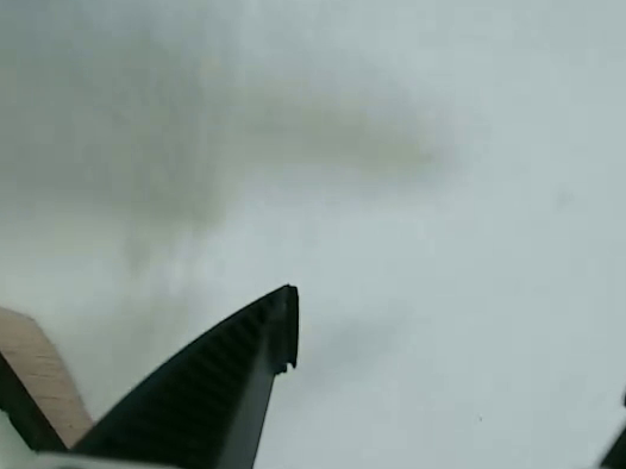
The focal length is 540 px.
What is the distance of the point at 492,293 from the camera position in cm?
17.9

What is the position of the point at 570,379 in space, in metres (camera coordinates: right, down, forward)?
(0.096, 0.054, 0.203)

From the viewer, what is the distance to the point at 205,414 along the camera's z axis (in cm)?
9.1

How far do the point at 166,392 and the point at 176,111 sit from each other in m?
0.07

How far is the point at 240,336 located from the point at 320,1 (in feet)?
0.28

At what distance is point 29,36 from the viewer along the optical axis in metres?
0.12

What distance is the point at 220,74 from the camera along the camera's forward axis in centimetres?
13.5

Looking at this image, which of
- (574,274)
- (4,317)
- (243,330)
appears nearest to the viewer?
(243,330)

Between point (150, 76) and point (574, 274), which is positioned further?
point (574, 274)

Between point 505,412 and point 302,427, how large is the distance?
0.252 feet

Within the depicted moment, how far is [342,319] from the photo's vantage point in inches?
6.71

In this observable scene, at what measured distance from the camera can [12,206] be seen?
0.446 feet

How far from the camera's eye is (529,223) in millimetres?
172

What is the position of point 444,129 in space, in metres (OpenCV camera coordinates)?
(0.038, -0.030, 0.154)

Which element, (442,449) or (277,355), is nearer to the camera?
(277,355)

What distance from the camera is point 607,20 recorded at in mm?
153

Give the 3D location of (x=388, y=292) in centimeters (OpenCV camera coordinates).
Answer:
(2.4, 1.8, 17.0)

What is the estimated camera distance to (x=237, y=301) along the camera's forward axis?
0.525 feet

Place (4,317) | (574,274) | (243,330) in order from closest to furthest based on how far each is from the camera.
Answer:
(243,330), (4,317), (574,274)

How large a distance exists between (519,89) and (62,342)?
0.484 ft

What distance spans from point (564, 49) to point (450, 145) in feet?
0.14

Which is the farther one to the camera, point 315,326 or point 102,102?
point 315,326

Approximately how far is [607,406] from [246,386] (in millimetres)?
176
